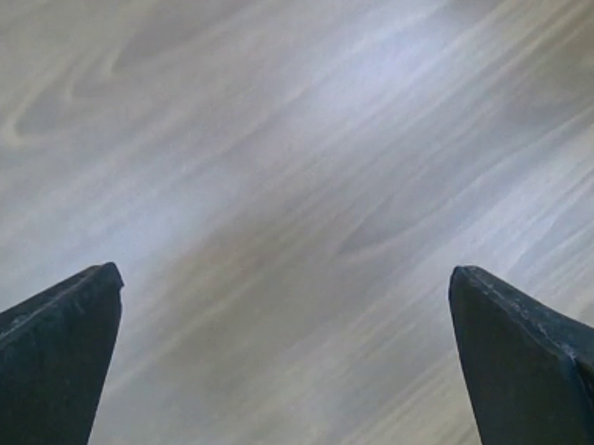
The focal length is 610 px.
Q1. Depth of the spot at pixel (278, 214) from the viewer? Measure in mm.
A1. Maybe 318 millimetres.

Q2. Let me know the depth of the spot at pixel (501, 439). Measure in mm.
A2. Its depth is about 115 millimetres.

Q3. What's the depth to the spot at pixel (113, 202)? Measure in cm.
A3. Roughly 30.7 centimetres.

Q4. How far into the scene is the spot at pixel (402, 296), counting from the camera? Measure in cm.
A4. About 32.6 centimetres from the camera.

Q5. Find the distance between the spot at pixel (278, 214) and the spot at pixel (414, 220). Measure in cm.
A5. It comes to 7.4 centimetres.

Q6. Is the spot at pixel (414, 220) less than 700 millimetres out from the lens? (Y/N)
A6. Y

